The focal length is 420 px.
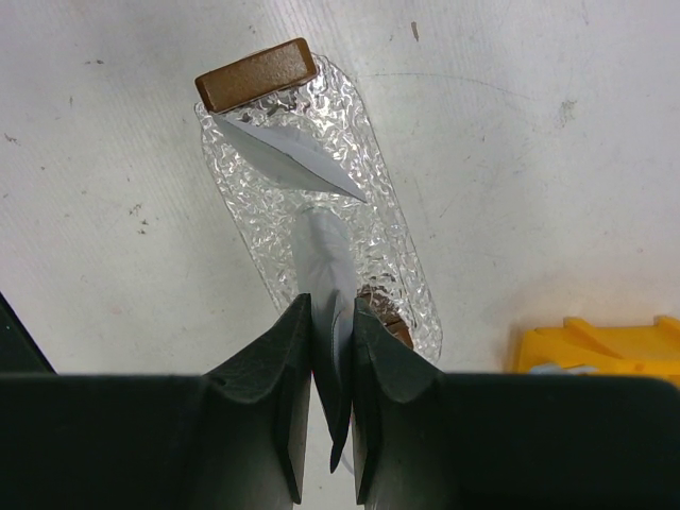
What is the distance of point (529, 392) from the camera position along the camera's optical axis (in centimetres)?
3.3

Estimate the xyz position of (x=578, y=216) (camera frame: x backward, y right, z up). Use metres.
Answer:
(-0.336, 0.195, 0.030)

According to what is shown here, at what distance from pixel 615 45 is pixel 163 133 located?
328 millimetres

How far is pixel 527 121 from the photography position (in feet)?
1.013

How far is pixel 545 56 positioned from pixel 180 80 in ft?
0.838

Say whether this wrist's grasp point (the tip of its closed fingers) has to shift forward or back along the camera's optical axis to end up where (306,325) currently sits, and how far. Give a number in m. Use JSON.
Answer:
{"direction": "back", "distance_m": 0.033}

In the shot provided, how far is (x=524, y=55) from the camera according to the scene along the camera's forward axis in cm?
29.5

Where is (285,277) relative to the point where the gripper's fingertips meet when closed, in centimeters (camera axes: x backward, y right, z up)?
(-17.0, -3.7, 0.0)

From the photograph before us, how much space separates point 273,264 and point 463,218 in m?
0.151

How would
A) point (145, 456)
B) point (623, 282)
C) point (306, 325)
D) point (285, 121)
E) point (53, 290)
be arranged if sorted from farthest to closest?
point (623, 282)
point (53, 290)
point (285, 121)
point (306, 325)
point (145, 456)

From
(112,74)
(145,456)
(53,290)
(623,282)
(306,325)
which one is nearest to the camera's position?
(145,456)

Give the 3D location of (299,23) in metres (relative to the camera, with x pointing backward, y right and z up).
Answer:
(-0.273, -0.025, 0.151)

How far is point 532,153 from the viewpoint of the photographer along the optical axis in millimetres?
316

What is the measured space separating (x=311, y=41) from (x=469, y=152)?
137mm

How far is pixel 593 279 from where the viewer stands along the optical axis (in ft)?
1.165

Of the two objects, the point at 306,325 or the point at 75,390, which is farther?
the point at 306,325

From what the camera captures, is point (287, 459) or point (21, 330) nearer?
point (287, 459)

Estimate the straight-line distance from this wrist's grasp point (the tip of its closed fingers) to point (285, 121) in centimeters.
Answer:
12.4

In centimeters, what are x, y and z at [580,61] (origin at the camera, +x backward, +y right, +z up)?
(-30.0, 17.6, 13.9)

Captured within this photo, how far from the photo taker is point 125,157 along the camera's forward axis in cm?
28.6

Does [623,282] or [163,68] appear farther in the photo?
[623,282]

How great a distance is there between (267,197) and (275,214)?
0.013 meters

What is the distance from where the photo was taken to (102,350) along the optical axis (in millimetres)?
326

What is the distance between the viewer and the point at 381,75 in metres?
0.289

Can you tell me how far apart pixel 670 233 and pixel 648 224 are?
0.024 metres

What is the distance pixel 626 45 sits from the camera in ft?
0.983

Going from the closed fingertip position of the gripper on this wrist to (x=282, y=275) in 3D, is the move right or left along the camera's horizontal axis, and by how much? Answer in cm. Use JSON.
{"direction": "left", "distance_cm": 3.9}
